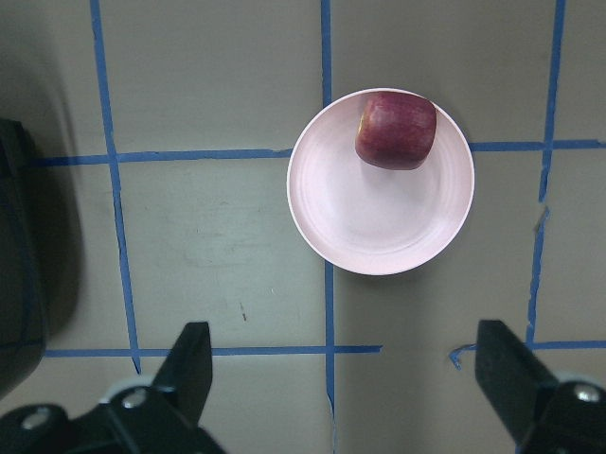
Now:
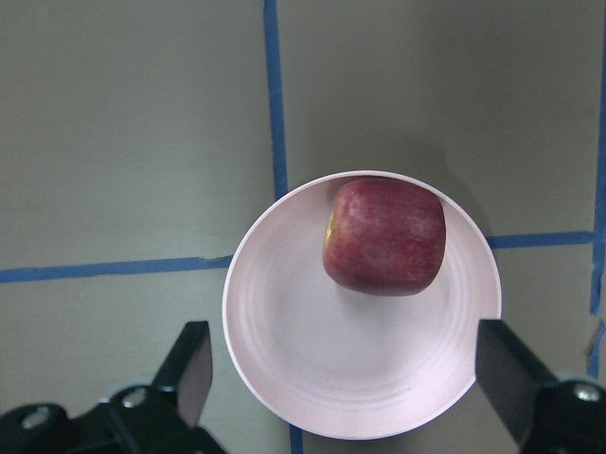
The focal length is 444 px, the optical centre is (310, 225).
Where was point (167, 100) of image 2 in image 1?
[253, 38]
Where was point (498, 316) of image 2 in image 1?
[471, 196]
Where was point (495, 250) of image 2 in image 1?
[473, 152]
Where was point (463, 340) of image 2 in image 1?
[447, 212]
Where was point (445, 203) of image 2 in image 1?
[439, 113]
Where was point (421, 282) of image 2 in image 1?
[419, 154]
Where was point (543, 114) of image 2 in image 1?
[511, 56]
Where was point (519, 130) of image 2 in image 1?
[494, 67]
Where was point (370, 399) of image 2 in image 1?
[382, 253]
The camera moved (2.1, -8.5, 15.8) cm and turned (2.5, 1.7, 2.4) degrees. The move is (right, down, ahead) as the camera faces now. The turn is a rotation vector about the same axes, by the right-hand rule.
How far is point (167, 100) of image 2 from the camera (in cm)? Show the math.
Match in image 1: (253, 38)
Lens distortion: small
Corrected for the turn = (253, 38) rotated by (-2.5, -1.7, -2.4) degrees = (233, 62)
Parallax in x = 233 - 167 = 66 px
Pixels from centre = 233 - 310 = -77 px
Depth = (focal length × move right - pixels from centre × move ahead) / parallax = (444 × 2.1 - (-77) × 15.8) / 66 = (932.4 - (-1216.6)) / 66 = 2149 / 66 = 32.6 cm
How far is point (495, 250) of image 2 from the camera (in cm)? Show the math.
Match in image 1: (473, 152)
Lens distortion: small
Corrected for the turn = (473, 152) rotated by (-2.5, -1.7, -2.4) degrees = (454, 166)
Parallax in y = 166 - 250 = -84 px
Pixels from centre = 166 - 225 = -59 px
Depth = (focal length × move down - pixels from centre × move ahead) / parallax = (444 × (-8.5) - (-59) × 15.8) / (-84) = (-3774 - (-932.2)) / (-84) = -2841.8 / (-84) = 33.8 cm
